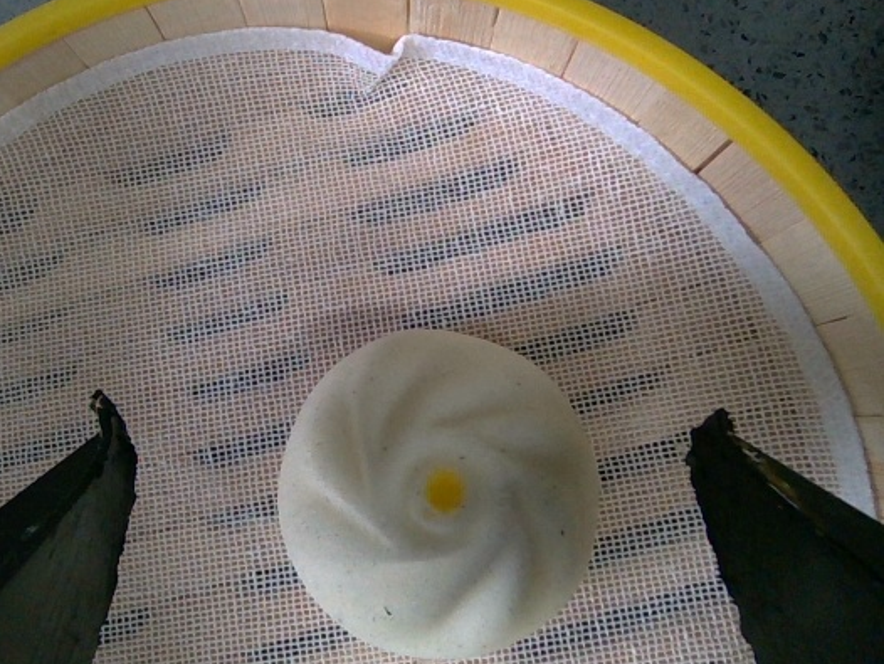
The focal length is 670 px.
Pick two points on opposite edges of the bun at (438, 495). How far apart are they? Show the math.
Physical size ~ 5.4 cm
Edges: (281, 469), (595, 521)
Size in pixels = sqrt((595 - 281)**2 + (521 - 469)**2) = 318 px
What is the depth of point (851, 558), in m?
0.071
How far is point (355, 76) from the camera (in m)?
0.147
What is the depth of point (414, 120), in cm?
15.1
